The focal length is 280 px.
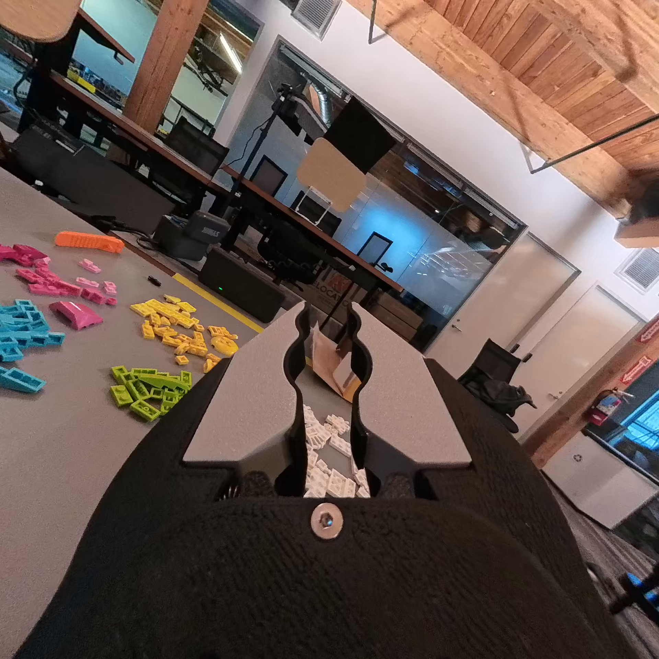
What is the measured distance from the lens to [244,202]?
1558 mm

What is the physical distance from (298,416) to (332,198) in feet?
5.381

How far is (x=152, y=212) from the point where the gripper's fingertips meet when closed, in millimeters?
477

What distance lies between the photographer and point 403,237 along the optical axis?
369.3 centimetres

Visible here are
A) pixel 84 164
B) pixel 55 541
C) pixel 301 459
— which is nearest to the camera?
pixel 55 541

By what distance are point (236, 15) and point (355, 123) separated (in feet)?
11.299

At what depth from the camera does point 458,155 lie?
3.352 meters

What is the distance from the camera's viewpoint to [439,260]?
3.747 metres

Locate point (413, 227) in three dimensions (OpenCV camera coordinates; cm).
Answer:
(111.5, -134.6, 365.8)

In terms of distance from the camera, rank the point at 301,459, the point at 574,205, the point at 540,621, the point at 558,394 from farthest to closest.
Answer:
the point at 558,394, the point at 574,205, the point at 301,459, the point at 540,621

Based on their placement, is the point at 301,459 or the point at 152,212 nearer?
the point at 301,459

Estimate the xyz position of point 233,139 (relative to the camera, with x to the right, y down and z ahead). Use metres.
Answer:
(-1.177, -2.331, 3.393)

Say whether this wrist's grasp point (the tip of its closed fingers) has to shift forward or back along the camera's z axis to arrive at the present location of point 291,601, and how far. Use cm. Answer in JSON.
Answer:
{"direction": "back", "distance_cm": 11.2}

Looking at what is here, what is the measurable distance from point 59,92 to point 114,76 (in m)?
2.558

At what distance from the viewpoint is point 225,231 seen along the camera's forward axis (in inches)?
18.65

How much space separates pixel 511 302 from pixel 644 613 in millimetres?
3037

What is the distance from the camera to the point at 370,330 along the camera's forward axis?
11.0 centimetres

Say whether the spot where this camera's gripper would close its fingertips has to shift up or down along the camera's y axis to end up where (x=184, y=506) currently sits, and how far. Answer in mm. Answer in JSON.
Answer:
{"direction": "down", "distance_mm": 49}

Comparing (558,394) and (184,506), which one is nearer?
(184,506)

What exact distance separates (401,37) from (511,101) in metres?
1.419

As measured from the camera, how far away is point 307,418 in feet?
0.895

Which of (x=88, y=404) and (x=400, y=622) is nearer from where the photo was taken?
(x=400, y=622)

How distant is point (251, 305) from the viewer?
1.404 feet

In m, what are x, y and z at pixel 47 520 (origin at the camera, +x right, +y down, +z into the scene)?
(-0.116, 0.079, 0.114)

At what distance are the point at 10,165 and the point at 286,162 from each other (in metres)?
3.611

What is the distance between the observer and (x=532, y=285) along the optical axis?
3.747 metres

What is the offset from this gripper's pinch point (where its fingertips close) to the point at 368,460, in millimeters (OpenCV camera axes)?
(11, 48, -80)
